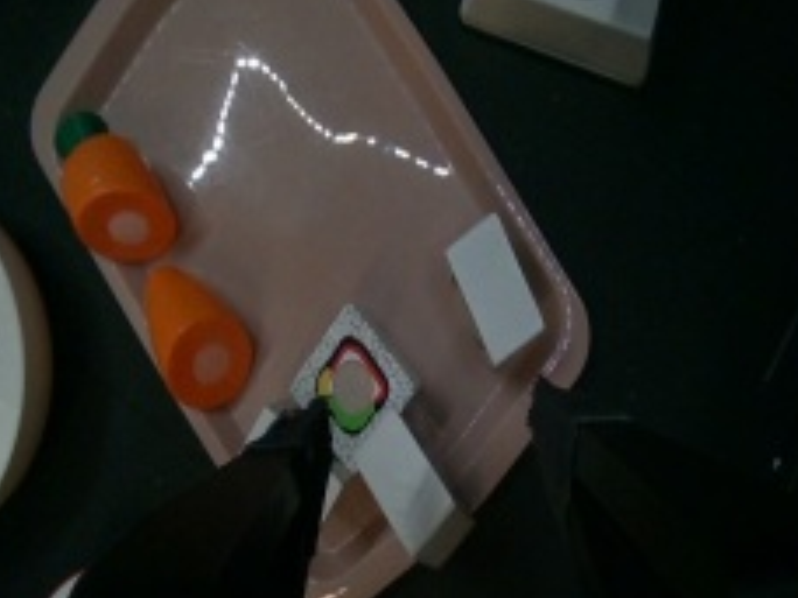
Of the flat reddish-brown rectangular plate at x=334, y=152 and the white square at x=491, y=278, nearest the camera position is the white square.
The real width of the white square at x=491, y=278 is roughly 20 mm.
